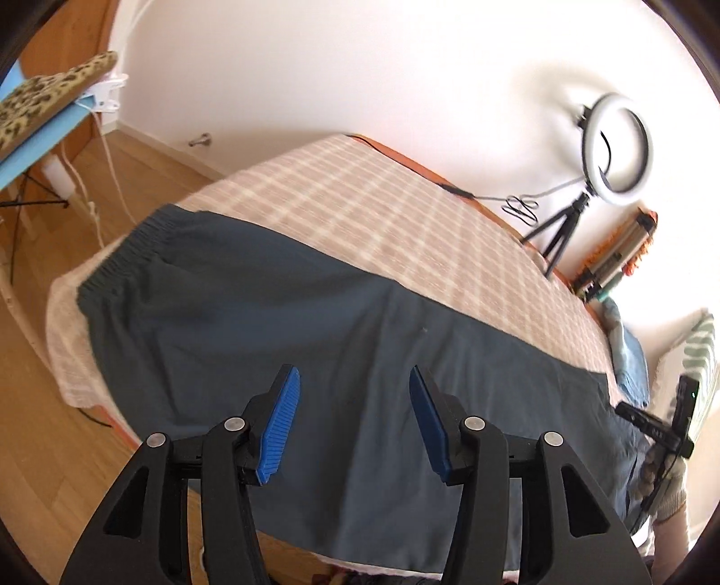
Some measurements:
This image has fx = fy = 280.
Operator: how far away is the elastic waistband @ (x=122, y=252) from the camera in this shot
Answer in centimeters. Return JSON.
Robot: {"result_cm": 15.4}
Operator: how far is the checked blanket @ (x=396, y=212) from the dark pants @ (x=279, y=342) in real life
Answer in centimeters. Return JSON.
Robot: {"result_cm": 25.3}
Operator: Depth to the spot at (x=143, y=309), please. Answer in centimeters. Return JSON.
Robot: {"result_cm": 14.4}
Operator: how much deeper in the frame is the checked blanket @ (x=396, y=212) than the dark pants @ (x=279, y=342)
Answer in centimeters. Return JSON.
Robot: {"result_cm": 18.1}
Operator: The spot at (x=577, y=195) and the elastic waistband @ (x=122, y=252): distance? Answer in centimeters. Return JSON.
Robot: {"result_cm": 74.9}
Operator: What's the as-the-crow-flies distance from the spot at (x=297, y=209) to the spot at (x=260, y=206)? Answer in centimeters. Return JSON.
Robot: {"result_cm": 4.0}
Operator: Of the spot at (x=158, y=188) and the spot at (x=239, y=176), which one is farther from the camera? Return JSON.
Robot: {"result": "spot at (x=158, y=188)"}
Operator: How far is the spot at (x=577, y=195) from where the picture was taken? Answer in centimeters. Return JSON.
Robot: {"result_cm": 43.5}
